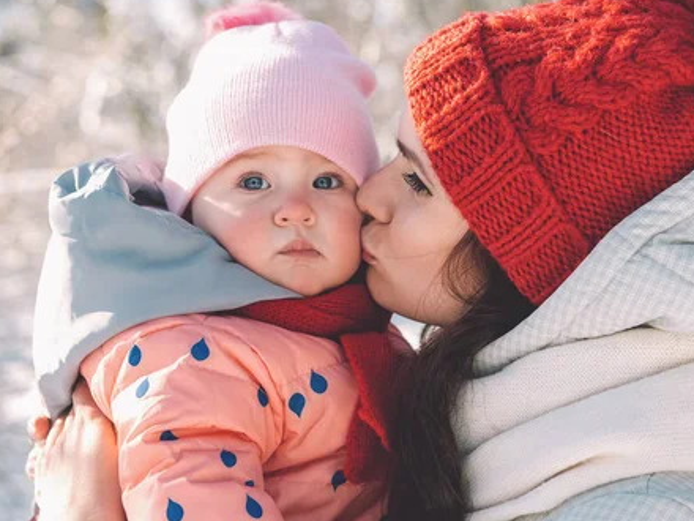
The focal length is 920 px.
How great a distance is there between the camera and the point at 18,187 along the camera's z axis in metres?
4.86

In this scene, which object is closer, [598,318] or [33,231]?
[598,318]

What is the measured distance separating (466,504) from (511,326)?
314mm

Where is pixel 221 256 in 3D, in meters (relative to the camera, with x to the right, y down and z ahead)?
(-0.23, -0.01, 1.67)

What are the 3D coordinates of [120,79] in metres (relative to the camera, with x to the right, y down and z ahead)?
(-1.67, -1.33, 6.81)

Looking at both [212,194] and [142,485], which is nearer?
[142,485]

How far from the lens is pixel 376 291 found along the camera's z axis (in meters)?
1.74

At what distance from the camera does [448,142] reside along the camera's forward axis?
1.49 metres

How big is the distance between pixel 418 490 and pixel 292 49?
0.88m

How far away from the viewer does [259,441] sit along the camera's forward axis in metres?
1.52

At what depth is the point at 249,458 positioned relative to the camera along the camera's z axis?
148cm

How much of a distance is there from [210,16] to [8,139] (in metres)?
3.17

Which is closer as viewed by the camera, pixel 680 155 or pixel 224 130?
pixel 680 155

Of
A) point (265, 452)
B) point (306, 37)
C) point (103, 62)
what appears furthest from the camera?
point (103, 62)

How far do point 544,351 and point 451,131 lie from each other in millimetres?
380

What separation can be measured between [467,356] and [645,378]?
1.05ft

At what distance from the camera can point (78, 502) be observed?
1563 millimetres

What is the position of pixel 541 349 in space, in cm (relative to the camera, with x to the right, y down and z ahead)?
(31, 14, 147)

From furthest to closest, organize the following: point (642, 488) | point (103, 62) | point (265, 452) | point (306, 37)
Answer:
point (103, 62), point (306, 37), point (265, 452), point (642, 488)

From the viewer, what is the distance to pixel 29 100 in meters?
5.97

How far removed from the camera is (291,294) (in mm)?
1669

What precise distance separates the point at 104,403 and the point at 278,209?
453 mm

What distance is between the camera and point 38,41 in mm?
7192
